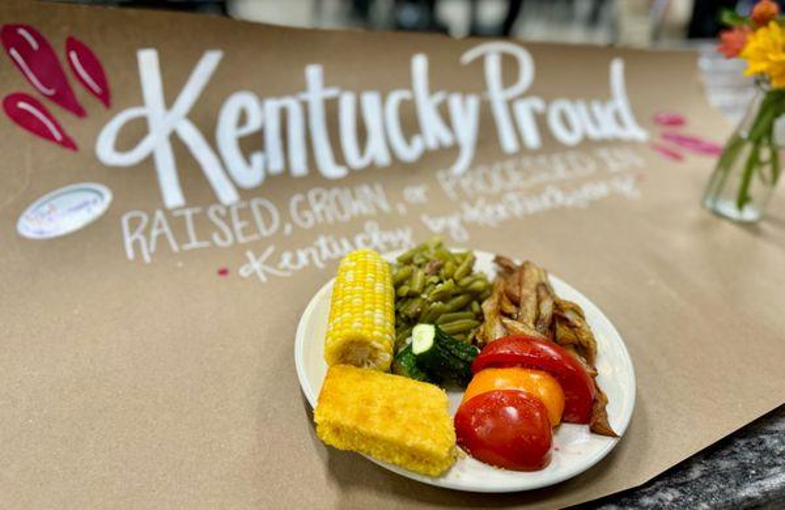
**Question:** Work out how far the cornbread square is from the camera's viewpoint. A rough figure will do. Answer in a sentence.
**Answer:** The distance from the camera to the cornbread square is 19 inches.

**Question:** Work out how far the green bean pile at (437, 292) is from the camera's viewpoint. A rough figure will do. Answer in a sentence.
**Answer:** The distance from the camera to the green bean pile at (437, 292) is 23 inches.

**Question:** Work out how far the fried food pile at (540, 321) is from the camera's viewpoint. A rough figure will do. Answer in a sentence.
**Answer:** The distance from the camera to the fried food pile at (540, 321) is 23 inches.

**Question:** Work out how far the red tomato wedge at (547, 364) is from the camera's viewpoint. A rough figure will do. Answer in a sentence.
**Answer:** The distance from the camera to the red tomato wedge at (547, 364) is 20 inches.

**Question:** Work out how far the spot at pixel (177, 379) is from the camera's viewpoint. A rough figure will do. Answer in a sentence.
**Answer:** The distance from the camera to the spot at pixel (177, 379) is 22 inches.

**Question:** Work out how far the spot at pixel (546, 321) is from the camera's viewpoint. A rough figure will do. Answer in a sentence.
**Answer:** The distance from the camera to the spot at pixel (546, 321) is 23 inches.

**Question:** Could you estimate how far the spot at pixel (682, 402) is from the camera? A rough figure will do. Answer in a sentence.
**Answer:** The distance between the lens and the spot at pixel (682, 402) is 23 inches.

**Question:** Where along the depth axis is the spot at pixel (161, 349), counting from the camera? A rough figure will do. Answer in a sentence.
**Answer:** Relative to the camera, the spot at pixel (161, 349) sits at a depth of 23 inches.

